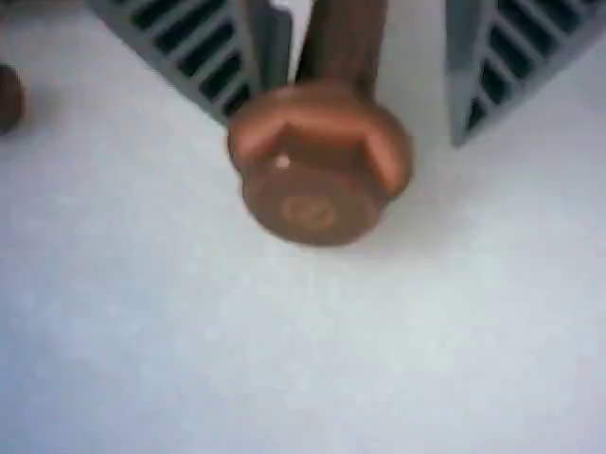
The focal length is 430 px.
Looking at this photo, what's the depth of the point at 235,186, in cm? around 11.3 cm
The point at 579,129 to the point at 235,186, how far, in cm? around 9.7 cm
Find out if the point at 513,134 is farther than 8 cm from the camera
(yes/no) yes
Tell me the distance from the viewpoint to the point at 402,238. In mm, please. around 131 mm
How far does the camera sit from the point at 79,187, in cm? around 10.5 cm
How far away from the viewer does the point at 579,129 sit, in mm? around 121 mm
